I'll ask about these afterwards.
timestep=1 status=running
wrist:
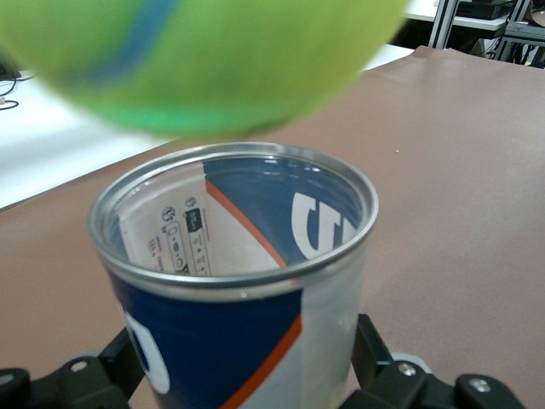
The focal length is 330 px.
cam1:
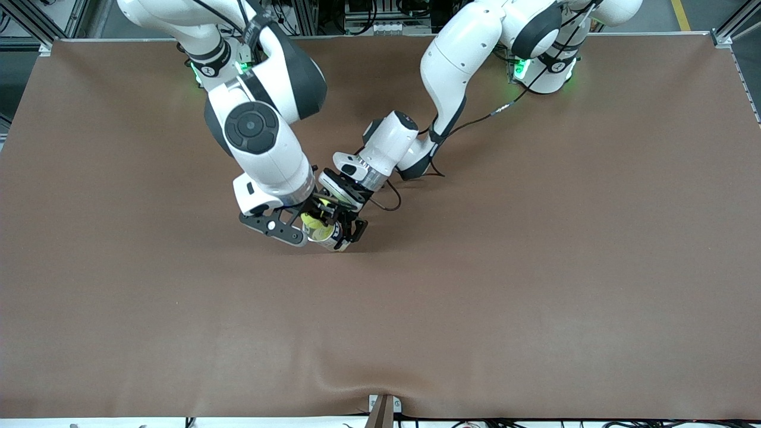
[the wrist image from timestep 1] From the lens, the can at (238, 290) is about 0.087 m away.
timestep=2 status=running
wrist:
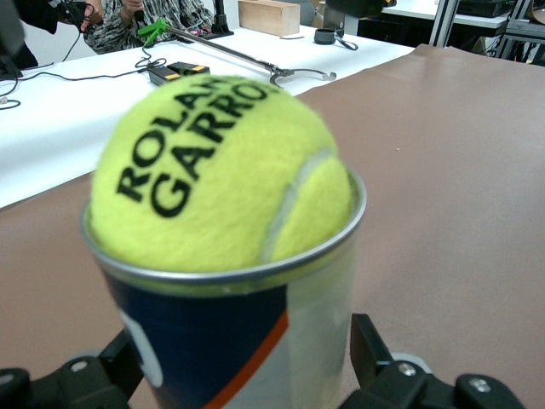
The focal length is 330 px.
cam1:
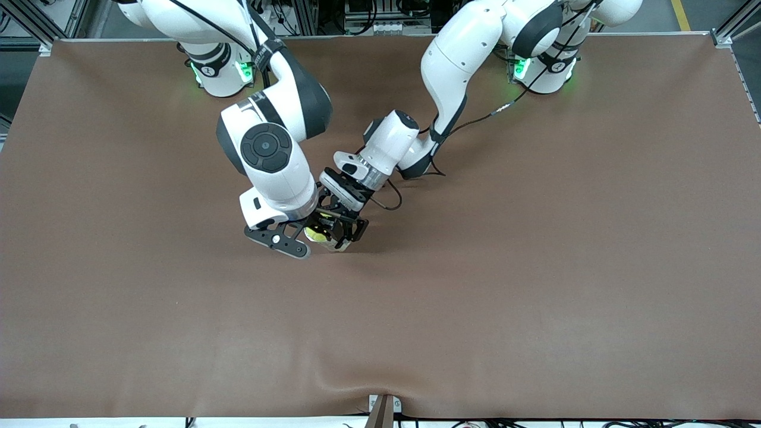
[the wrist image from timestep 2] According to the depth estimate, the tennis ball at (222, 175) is 0.082 m from the camera.
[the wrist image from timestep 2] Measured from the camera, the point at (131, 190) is 0.084 m away.
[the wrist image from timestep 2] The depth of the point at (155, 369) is 0.106 m.
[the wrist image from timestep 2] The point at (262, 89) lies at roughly 0.095 m from the camera.
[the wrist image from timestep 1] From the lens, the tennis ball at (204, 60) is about 0.128 m away.
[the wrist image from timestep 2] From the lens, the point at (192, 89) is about 0.092 m away.
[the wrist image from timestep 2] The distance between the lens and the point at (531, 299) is 0.305 m.
